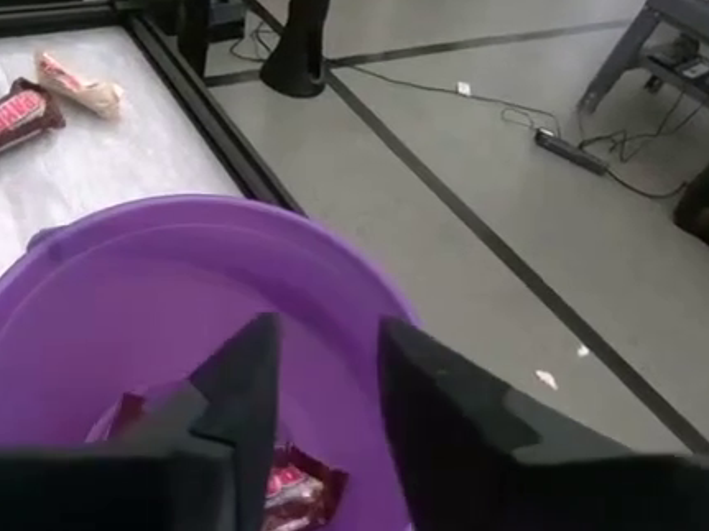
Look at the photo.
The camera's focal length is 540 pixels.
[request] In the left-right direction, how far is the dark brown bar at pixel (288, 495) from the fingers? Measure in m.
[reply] 0.008 metres left
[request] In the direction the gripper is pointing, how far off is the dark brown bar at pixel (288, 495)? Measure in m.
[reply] roughly 0.056 metres
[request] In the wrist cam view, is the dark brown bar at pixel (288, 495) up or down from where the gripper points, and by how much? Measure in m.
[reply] 0.101 metres down
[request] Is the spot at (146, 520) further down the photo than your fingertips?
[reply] yes
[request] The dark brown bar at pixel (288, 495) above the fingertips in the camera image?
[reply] no
